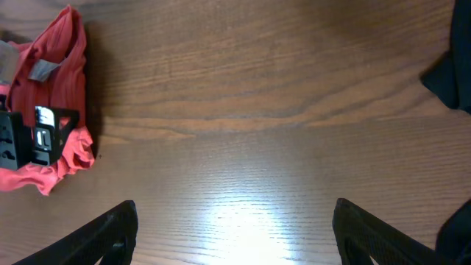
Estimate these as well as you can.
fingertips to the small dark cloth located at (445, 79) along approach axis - 16.7 cm
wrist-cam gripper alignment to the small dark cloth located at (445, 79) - right: 21.2 cm, up: 2.0 cm
